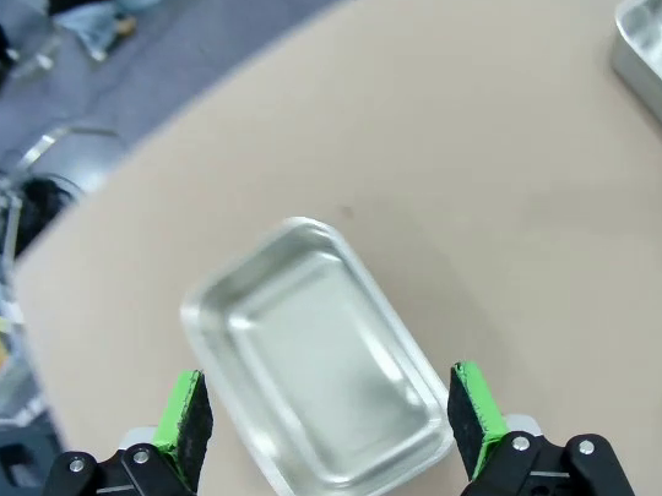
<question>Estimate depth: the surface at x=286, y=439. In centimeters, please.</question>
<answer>The surface at x=286, y=439 is at a depth of 32.9 centimeters.</answer>
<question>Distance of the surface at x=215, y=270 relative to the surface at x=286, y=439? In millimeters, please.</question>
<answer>As the crow flies, the surface at x=286, y=439 to the surface at x=215, y=270 is 153 millimeters.</answer>
